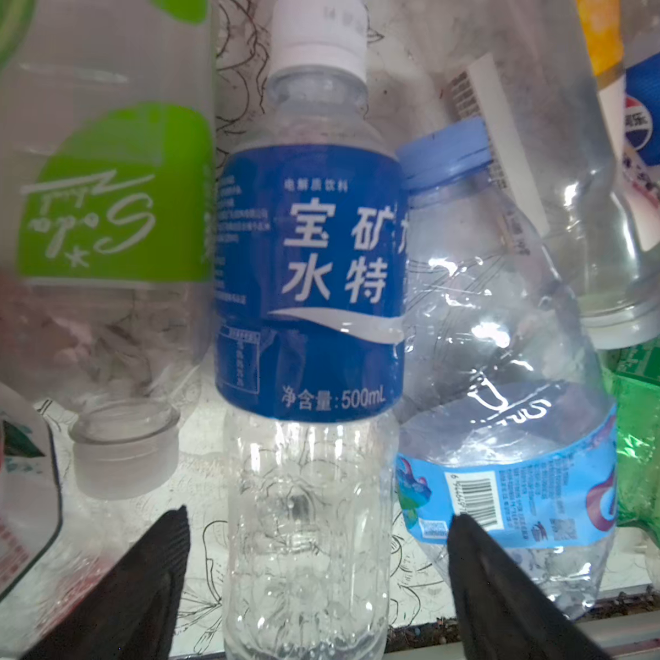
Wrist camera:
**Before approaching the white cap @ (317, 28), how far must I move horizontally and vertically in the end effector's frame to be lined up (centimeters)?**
The sideways and vertical offset from the gripper's axis to the white cap @ (317, 28) is 0.1 centimeters to the left and 11.1 centimeters up.

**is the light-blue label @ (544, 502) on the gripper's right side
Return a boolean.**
true

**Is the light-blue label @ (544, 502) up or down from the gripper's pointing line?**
For pointing at the light-blue label @ (544, 502), the required vertical shift in the gripper frame is down.

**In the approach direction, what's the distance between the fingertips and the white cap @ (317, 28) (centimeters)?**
7.1 centimeters in the pointing direction.

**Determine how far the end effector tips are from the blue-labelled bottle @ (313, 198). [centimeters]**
Looks like 8.1 centimeters.

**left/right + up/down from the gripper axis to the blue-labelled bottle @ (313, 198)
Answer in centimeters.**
The gripper should go 0.2 centimeters to the left and 7.2 centimeters up.

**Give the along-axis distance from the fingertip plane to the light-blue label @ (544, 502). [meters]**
Still 0.041 meters.

